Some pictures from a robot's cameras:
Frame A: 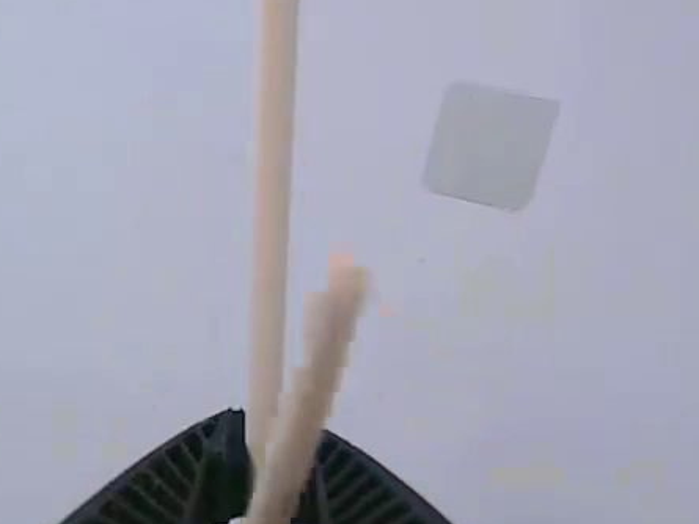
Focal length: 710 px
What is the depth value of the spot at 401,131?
Looks like 38.0 cm.
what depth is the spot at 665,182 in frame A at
Roughly 37.1 cm from the viewpoint.
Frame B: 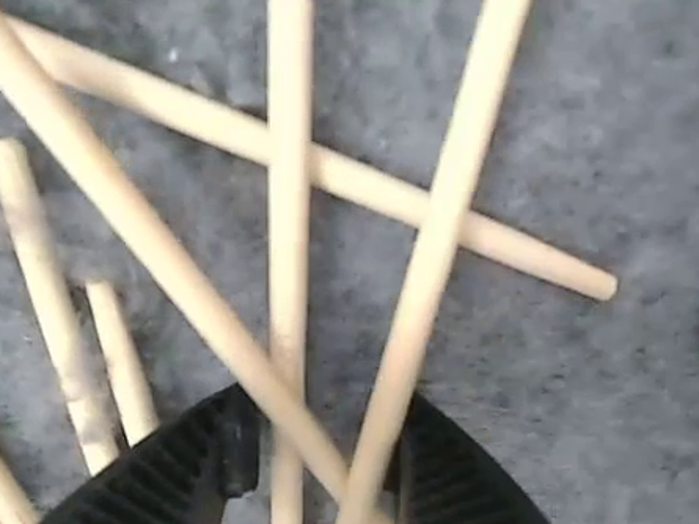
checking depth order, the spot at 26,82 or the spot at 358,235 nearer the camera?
Pretty sure it's the spot at 26,82.
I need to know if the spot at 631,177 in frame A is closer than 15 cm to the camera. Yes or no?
no
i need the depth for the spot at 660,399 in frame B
Somewhere near 12.8 cm.
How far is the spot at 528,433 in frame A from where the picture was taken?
40.9 cm.
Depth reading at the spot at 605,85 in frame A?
That's 36.6 cm.
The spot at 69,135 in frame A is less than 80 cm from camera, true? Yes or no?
yes
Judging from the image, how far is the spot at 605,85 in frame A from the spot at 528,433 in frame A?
It's about 19.4 cm.
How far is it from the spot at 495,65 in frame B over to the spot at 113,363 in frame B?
Somewhere around 7.6 cm.
